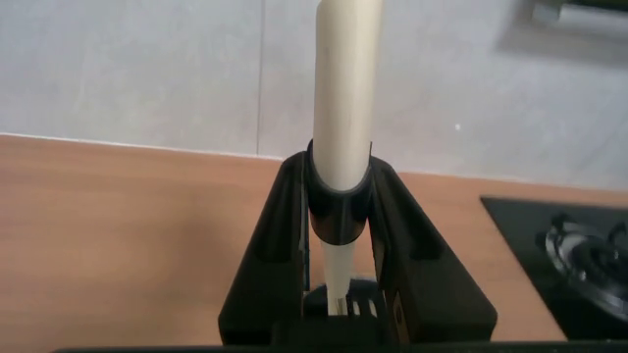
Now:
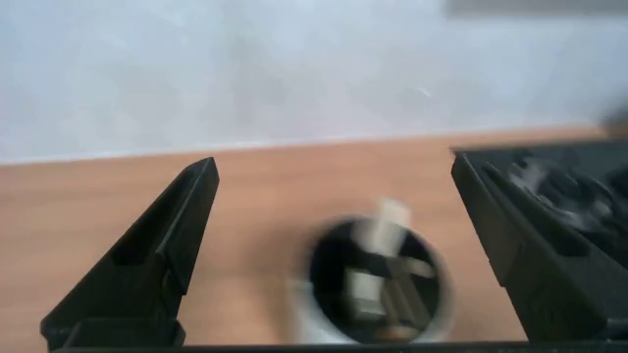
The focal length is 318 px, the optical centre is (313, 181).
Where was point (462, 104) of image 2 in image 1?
[500, 148]
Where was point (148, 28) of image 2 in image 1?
[172, 14]
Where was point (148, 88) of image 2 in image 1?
[163, 77]
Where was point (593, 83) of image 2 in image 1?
out of view
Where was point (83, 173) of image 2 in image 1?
[79, 154]
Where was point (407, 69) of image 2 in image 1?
[446, 100]
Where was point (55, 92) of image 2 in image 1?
[67, 66]
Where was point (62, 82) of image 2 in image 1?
[75, 57]
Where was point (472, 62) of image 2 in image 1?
[520, 104]
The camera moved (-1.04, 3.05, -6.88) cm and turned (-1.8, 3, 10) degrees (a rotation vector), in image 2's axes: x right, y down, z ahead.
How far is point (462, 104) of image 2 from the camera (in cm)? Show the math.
Same point in image 1: (500, 148)
Lens distortion: small
Without the rotation = (500, 148) rotated by (1.8, -3, -10) degrees = (470, 109)
Shift in x = 470 - 462 = 8 px, too small to triangulate
Estimated depth ~ 86.9 cm
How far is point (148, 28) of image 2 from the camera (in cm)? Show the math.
Same point in image 1: (172, 14)
Lens distortion: small
Without the rotation = (172, 14) rotated by (1.8, -3, -10) degrees = (120, 26)
Shift in x = 120 - 148 = -28 px
Pixels from centre = 120 - 313 = -193 px
Depth = (focal length * move right - pixels from centre * move ahead) / shift = (318 * (-1.04) - (-193) * (-6.88)) / (-28) = (-330.72 - 1327.84) / (-28) = -1658.56 / (-28) = 59.2 cm
